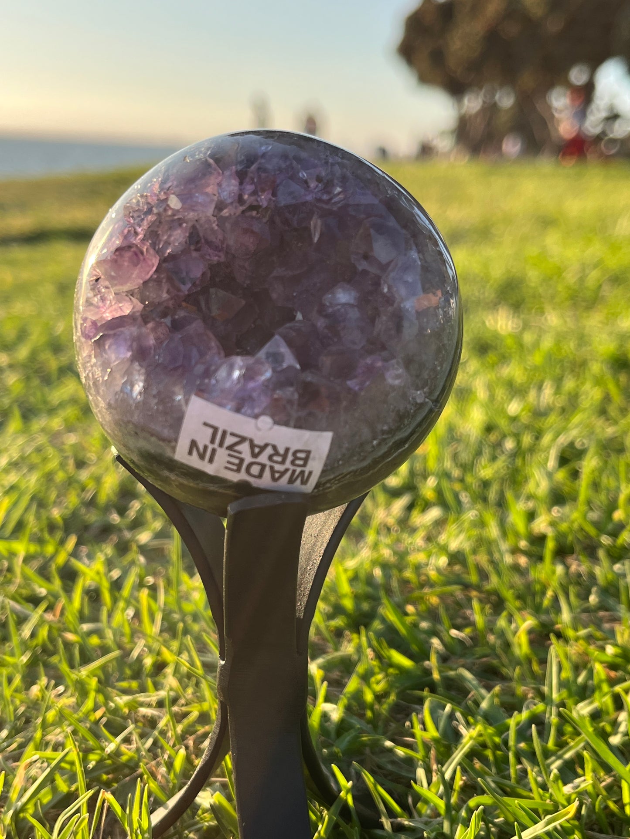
the polished crystal sphere at (266, 322) - width	64 mm
length estimate for the white sticker label at (250, 448)	24 mm
the polished crystal sphere at (266, 322) z distance from camera	153 mm
